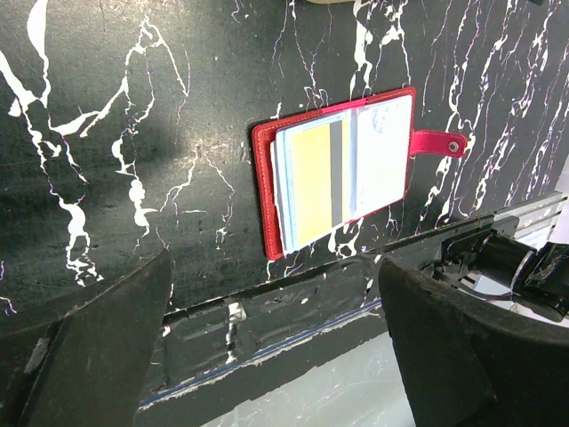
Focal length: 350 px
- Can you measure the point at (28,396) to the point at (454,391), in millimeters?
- 93 millimeters
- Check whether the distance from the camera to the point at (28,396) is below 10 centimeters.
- Yes
